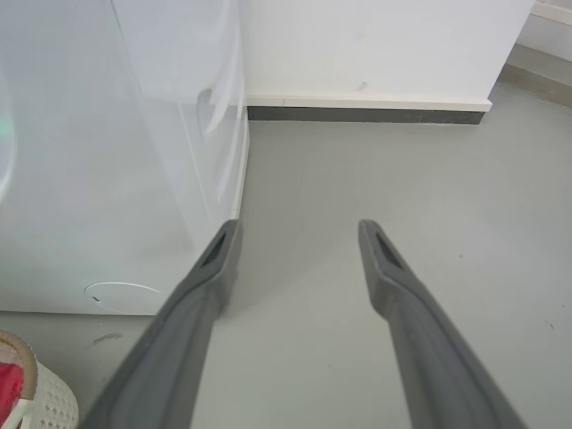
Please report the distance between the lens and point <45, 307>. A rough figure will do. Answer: 43 centimetres
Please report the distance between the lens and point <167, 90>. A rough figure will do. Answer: 22 centimetres
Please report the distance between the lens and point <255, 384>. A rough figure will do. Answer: 42 centimetres
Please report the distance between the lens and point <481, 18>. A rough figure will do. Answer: 65 centimetres
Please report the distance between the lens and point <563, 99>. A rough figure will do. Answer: 96 centimetres
